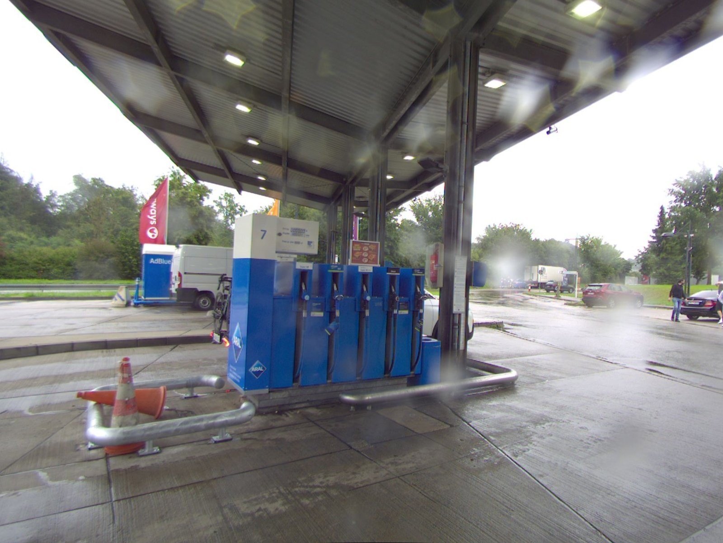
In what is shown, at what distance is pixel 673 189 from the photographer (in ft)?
165

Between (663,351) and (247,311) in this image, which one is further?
(663,351)

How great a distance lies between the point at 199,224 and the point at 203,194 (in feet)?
10.2

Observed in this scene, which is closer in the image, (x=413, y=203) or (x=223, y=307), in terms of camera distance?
(x=223, y=307)

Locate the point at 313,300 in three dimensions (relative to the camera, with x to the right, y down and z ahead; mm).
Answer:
(-537, 314, 5001)

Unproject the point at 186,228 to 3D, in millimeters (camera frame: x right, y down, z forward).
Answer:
(-16263, -3839, 42126)

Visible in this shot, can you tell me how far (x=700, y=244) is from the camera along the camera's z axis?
50.9 metres

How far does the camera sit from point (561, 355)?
8060 millimetres

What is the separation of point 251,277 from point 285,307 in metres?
0.48

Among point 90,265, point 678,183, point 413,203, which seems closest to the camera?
point 90,265

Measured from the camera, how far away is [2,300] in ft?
62.0

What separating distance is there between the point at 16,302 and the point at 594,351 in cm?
2064

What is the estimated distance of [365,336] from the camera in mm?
5355

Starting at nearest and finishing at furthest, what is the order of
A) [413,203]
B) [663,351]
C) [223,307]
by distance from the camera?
[223,307]
[663,351]
[413,203]

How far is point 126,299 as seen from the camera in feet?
63.7

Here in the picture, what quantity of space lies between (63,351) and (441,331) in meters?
6.48

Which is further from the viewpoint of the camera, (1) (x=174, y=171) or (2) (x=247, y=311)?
(1) (x=174, y=171)

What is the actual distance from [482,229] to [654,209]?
33968mm

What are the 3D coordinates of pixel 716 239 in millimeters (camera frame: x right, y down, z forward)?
(38222, -3339, 46420)

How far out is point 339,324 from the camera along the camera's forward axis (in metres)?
5.17

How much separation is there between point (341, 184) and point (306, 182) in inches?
144

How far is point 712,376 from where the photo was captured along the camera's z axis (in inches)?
263

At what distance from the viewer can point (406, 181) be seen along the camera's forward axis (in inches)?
763
